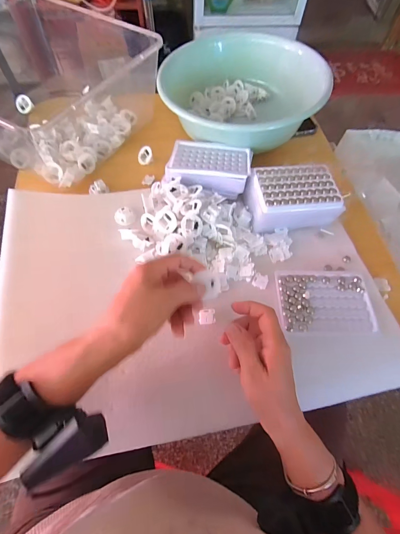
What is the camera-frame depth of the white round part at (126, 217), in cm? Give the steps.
Opposite edges: (114, 216), (135, 216)
Physical size across the line of sight: about 3.3 cm
Apparent size = 135 - 114 = 21 px
Focal length: about 280 px
Depth = focal length * physical size / apparent size = 280 * 3.3 / 21 = 44.0 cm
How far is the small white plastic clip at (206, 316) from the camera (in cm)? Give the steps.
Opposite edges: (198, 317), (215, 317)
Physical size across the line of sight: about 2.2 cm
Apparent size = 215 - 198 = 17 px
Depth = focal length * physical size / apparent size = 280 * 2.2 / 17 = 36.2 cm
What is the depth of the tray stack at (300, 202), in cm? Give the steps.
Opposite edges: (243, 202), (340, 193)
Physical size across the line of sight: about 15.2 cm
Apparent size = sqrt((340 - 243)^2 + (202 - 193)^2) = 97 px
Depth = focal length * physical size / apparent size = 280 * 15.2 / 97 = 43.9 cm
